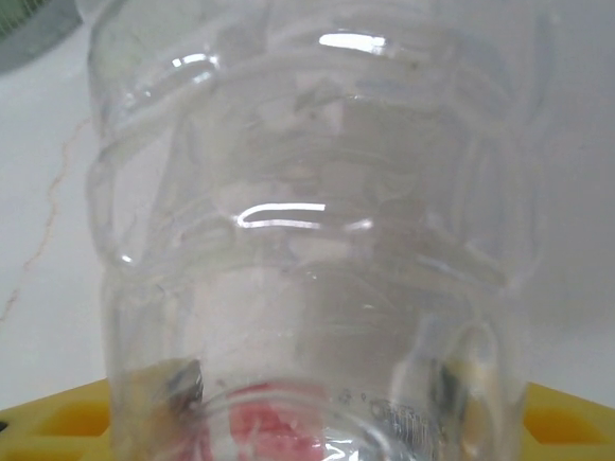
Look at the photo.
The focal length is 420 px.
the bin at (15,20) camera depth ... 16.8 cm
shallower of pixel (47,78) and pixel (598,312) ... pixel (598,312)
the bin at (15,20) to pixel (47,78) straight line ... 2.5 cm
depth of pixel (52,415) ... 6.6 cm
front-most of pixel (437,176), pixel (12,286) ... pixel (437,176)
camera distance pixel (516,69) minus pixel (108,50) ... -4.8 cm
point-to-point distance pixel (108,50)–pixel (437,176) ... 15.0 cm
